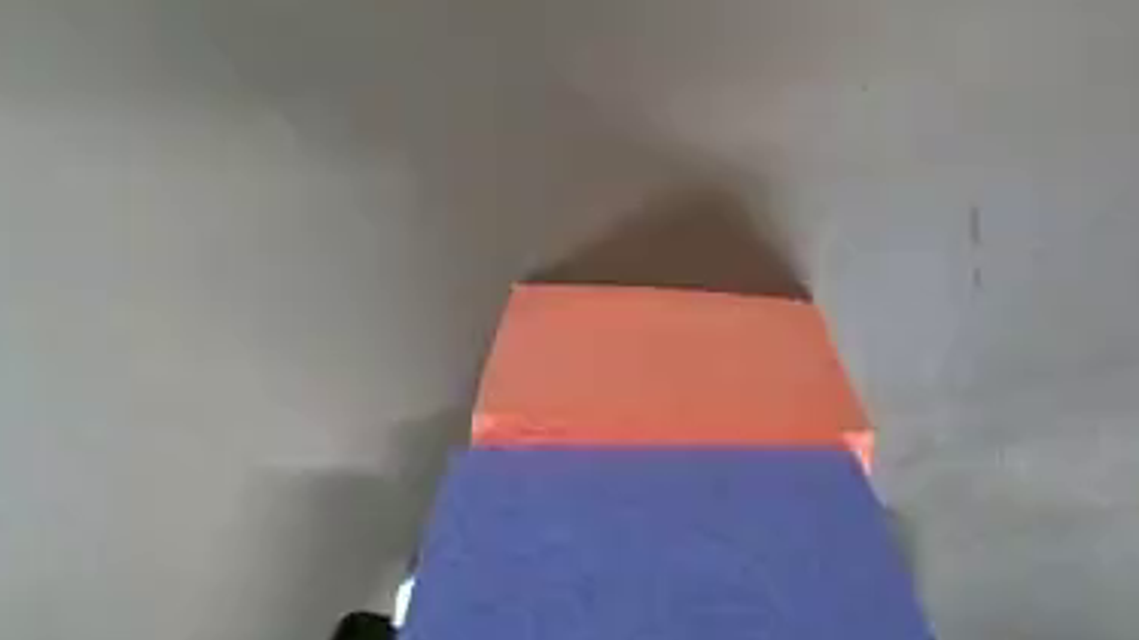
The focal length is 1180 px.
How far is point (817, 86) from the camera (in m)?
0.222
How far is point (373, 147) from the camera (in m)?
0.220
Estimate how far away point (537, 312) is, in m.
0.218
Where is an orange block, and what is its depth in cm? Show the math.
Position in the image: (595, 364)
Edge pixels: (489, 360), (847, 383)
Apparent span = √((847 - 489)² + (383 - 360)²) = 359 px
True span ≈ 6.1 cm
Distance = focal length · true span / apparent span = 1180 · 6.1 / 359 = 20.1 cm
